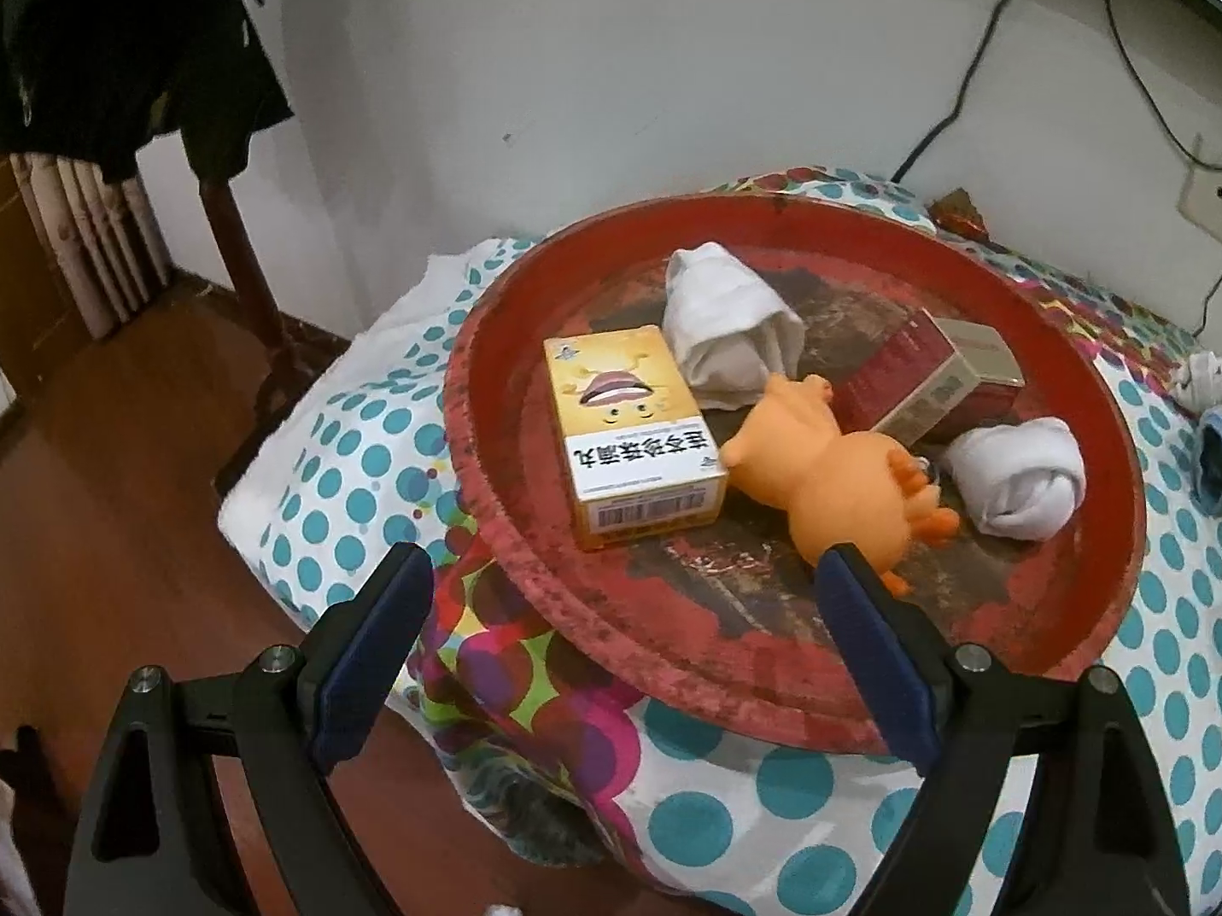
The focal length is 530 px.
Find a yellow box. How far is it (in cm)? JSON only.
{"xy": [643, 466], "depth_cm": 17.3}
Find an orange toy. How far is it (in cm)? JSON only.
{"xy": [856, 489], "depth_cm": 14.5}
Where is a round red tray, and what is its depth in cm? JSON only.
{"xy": [704, 621], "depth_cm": 16.3}
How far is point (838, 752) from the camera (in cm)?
9.9
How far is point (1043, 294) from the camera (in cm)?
32.4
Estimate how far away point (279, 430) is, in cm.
42.0
